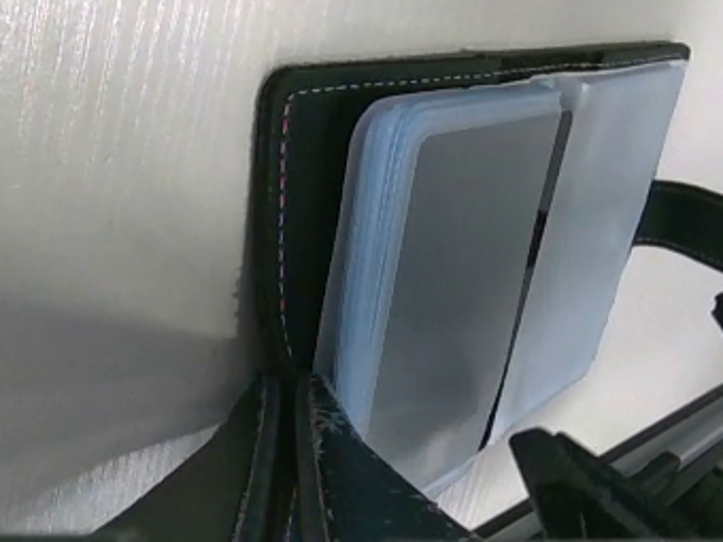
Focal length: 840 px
Tell me if the point at column 592, row 234 is nearer to the camera than 30 centimetres.
yes

camera to the point at column 320, row 90 longer than camera to the point at column 113, row 60?
yes

camera to the point at column 13, row 88 distance pls
Give it in cm.
9

Estimate how far from the lens the point at column 585, row 319 is. Give it in cm.
24

How far does the point at column 320, row 90 sit from the point at column 113, row 60, in cm?
4

